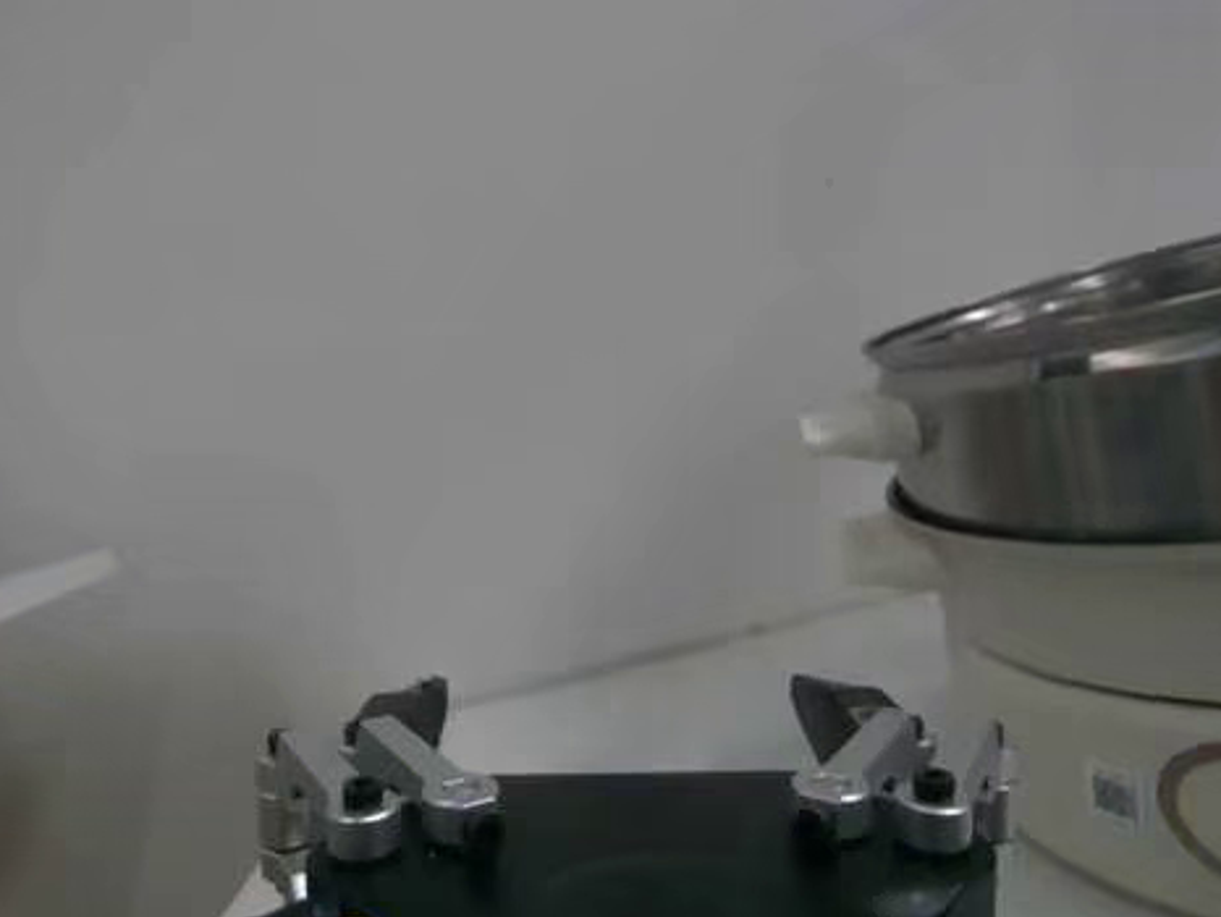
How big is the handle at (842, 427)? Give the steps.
Physical span ≈ 4.7 cm
Opposite edges: (800, 427), (918, 427)
Span in pixels = 918 - 800 = 118 px
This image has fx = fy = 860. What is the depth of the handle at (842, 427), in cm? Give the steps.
Depth = focal length · physical span / span in pixels = 860 · 4.7 / 118 = 34.3 cm
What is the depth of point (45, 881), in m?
0.770
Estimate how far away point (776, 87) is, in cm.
61.9
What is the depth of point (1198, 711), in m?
0.271
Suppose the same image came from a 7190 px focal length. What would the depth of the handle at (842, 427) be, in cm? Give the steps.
Depth = focal length · physical span / span in pixels = 7190 · 4.7 / 118 = 286.4 cm
